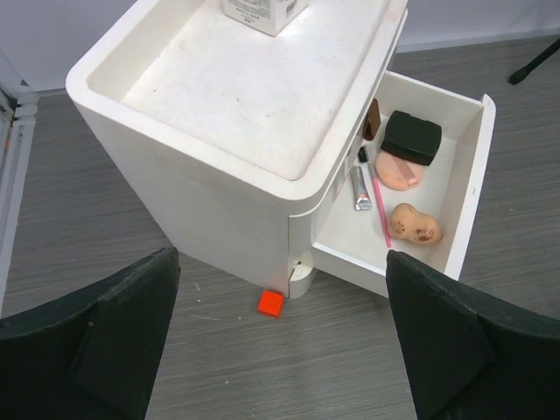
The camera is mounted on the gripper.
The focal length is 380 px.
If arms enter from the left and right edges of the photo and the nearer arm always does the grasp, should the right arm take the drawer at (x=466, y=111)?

yes

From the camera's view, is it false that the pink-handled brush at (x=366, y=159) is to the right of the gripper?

no

